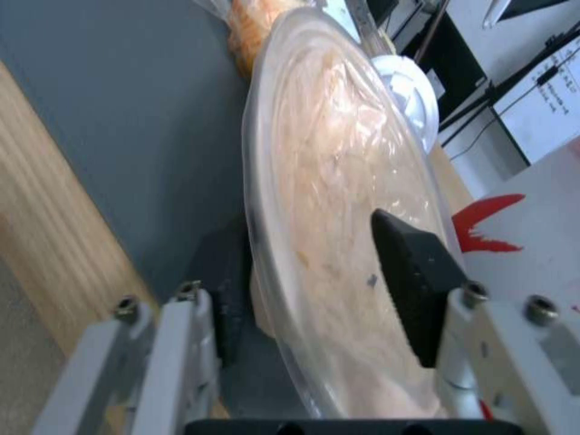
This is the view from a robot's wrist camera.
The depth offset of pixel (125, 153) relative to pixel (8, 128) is 2.8 cm.
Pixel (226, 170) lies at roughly 18.6 cm from the camera.
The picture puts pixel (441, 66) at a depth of 230.5 cm.
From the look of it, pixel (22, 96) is 12.5 cm from the camera.
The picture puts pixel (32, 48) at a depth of 13.6 cm.
